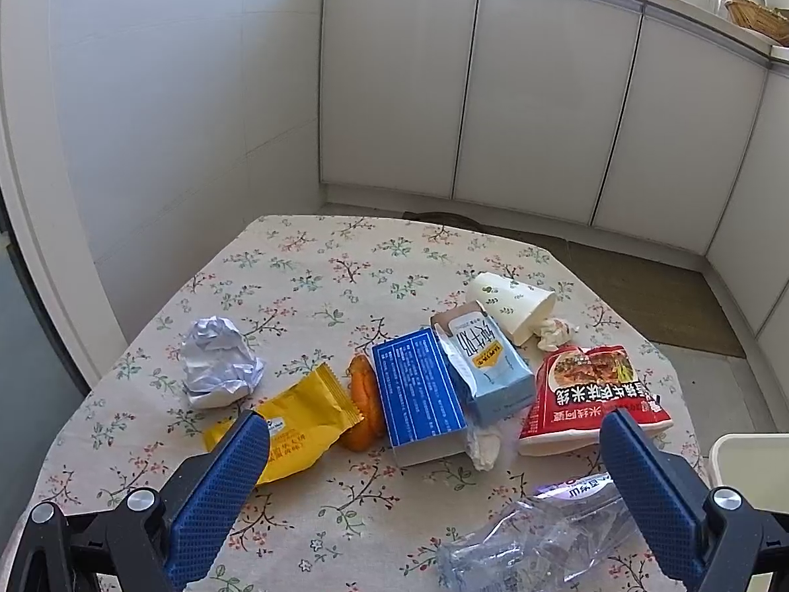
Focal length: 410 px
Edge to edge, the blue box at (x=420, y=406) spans 55 mm.
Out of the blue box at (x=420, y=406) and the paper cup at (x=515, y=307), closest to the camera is the blue box.
